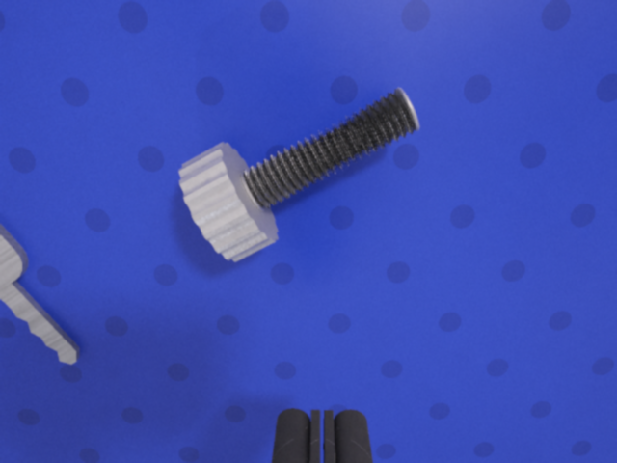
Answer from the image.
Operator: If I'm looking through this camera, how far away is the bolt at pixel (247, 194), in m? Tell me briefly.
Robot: Roughly 0.108 m from the viewpoint.
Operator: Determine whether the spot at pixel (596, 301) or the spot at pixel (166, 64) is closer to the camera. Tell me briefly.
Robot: That's the spot at pixel (166, 64).
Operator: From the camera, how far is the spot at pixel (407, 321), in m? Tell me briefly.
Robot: That's 0.144 m.
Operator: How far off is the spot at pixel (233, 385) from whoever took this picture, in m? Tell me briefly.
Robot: Depth: 0.152 m.
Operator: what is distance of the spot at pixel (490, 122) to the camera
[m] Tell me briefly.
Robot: 0.123 m.
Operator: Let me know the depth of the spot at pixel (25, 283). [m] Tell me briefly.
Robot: About 0.137 m from the camera.
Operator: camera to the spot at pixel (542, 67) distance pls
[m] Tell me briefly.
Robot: 0.118 m, roughly.
